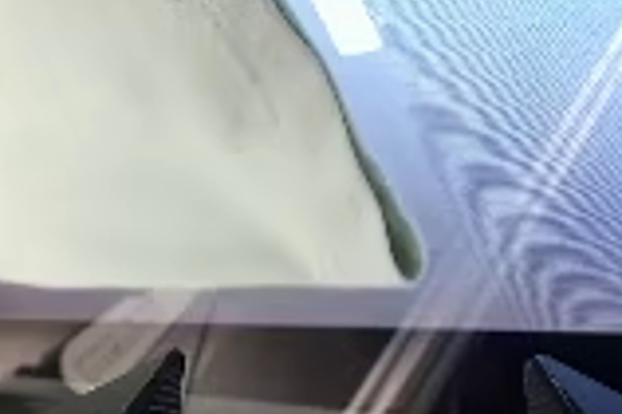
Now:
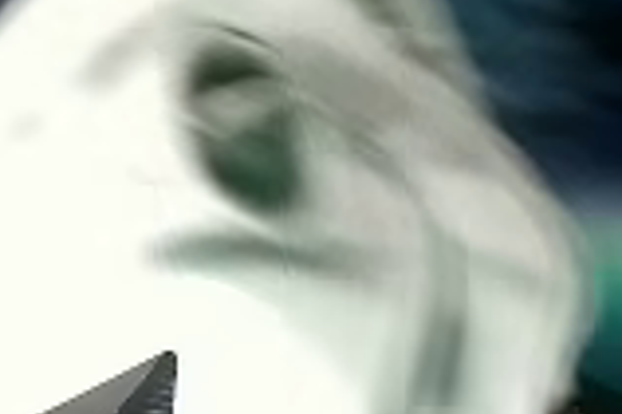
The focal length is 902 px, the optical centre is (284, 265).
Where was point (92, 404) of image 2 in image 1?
on the gripper
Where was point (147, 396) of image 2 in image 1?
on the gripper
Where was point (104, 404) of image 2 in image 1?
on the gripper
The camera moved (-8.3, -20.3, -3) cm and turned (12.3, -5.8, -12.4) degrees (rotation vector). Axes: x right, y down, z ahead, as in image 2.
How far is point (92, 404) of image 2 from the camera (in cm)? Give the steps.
In image 1: it moves with the camera, so can't triangulate
Estimated depth: about 14.7 cm
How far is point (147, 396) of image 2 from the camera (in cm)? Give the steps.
In image 1: it moves with the camera, so can't triangulate
Estimated depth: about 16.6 cm
